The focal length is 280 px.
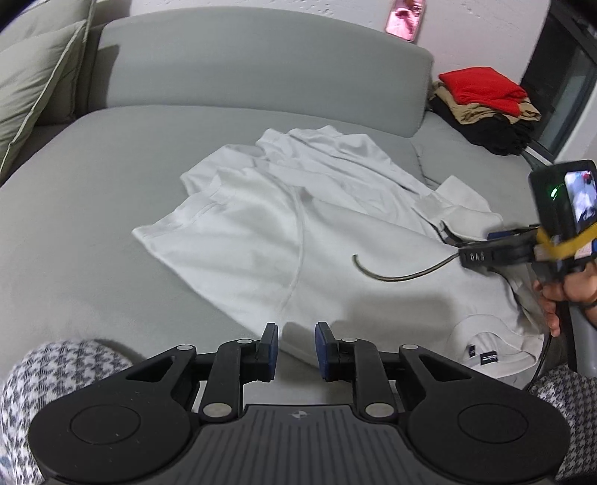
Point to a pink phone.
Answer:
[404,17]

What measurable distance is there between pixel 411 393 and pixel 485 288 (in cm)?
24.2

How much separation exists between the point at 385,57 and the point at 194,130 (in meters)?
0.435

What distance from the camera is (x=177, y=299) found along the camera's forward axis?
0.701 ft

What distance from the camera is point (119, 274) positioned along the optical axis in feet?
0.703

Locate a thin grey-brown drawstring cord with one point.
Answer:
[401, 278]

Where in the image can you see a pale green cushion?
[33,78]

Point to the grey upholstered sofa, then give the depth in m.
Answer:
(93, 187), 0.282 m

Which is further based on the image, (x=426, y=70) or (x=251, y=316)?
(x=426, y=70)

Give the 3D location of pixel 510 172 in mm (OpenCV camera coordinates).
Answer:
(401, -176, 410)

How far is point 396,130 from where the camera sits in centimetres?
55.6

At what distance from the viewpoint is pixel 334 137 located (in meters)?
0.446

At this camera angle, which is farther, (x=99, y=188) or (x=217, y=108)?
(x=217, y=108)

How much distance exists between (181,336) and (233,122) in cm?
39.9

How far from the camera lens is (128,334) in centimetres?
18.3

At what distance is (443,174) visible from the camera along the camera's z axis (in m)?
0.454

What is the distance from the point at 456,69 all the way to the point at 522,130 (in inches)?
11.00

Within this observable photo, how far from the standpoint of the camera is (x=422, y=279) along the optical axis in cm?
25.5

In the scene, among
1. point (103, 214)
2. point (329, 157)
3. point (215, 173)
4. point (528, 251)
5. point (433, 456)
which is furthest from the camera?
point (329, 157)

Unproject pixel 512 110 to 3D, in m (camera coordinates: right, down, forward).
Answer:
(0.450, -0.329, 0.405)

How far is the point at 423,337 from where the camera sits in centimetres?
22.6
